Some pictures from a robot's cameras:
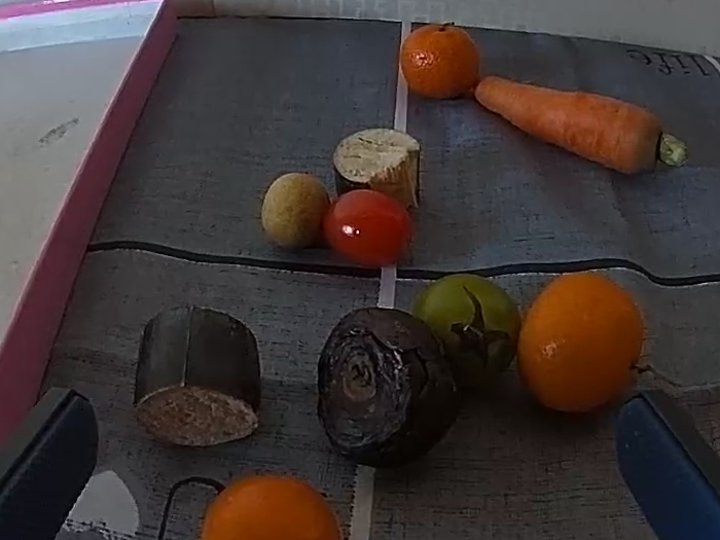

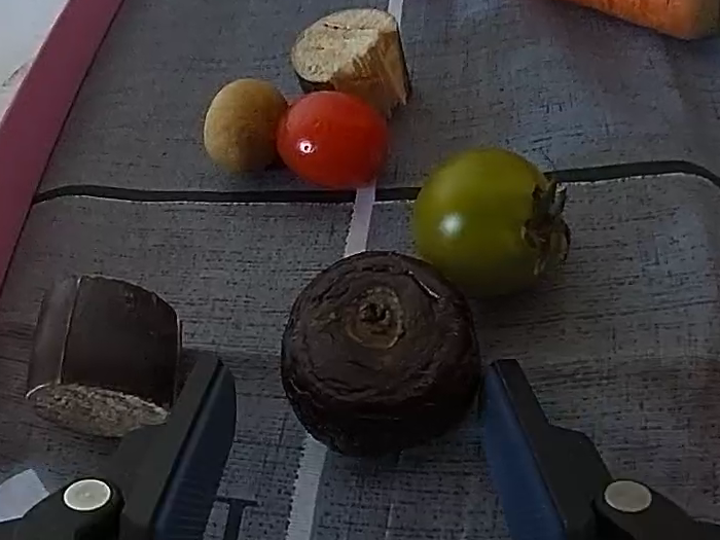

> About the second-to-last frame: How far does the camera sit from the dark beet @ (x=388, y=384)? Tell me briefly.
The depth is 0.153 m.
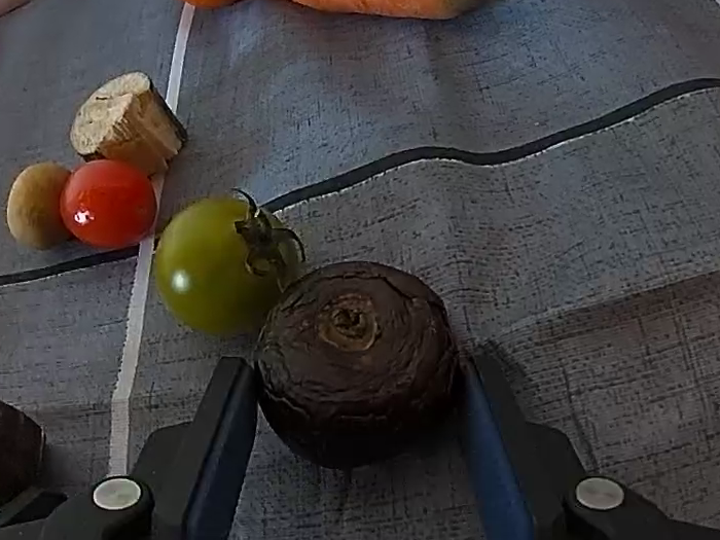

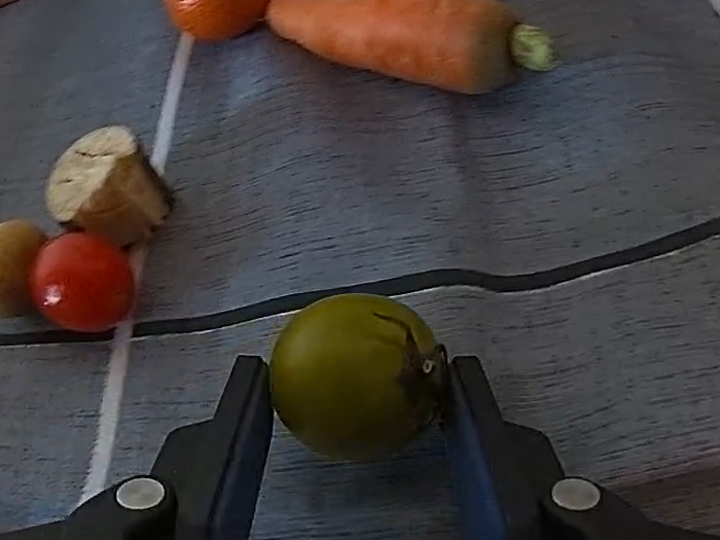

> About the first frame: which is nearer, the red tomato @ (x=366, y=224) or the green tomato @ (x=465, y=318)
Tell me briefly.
The green tomato.
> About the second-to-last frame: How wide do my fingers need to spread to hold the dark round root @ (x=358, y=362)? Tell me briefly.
Just about 0.038 m.
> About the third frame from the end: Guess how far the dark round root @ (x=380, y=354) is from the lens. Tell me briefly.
Maybe 0.116 m.
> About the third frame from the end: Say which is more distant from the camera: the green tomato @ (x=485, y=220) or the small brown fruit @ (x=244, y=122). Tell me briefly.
The farther one is the small brown fruit.
